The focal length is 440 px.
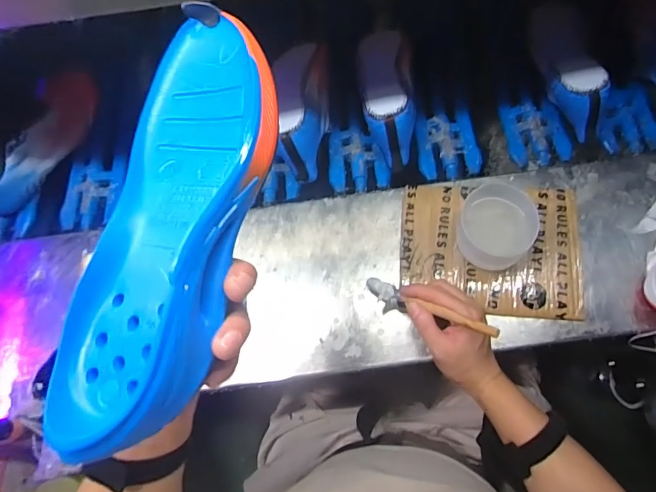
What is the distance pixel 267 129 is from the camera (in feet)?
0.917

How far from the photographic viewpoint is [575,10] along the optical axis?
66.9 centimetres

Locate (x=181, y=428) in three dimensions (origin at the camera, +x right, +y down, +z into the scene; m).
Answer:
(-0.115, 0.147, 0.383)

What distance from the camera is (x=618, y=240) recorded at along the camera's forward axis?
54.5cm

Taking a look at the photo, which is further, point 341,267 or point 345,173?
point 345,173

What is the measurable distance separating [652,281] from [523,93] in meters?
0.364

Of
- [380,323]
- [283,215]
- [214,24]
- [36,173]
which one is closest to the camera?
[214,24]

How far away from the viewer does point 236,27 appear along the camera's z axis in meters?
0.294

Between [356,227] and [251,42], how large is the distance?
354 millimetres

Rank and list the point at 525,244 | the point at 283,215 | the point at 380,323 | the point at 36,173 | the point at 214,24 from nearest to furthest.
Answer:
the point at 214,24
the point at 525,244
the point at 380,323
the point at 283,215
the point at 36,173

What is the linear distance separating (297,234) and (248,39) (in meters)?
0.356

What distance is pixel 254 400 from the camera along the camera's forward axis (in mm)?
1326

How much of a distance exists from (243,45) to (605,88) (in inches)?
20.29

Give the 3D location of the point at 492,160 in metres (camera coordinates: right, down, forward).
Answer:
(0.308, -0.160, 0.774)

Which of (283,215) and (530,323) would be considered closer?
(530,323)

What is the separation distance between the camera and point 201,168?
0.295 m

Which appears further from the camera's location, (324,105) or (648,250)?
(324,105)

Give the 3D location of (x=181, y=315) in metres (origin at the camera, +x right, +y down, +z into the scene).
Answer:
(-0.077, 0.036, 0.250)

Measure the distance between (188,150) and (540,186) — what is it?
478 mm

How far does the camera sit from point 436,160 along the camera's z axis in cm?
66.7

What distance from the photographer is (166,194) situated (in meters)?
0.299

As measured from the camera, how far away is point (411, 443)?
0.516 metres

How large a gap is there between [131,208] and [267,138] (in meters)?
0.098
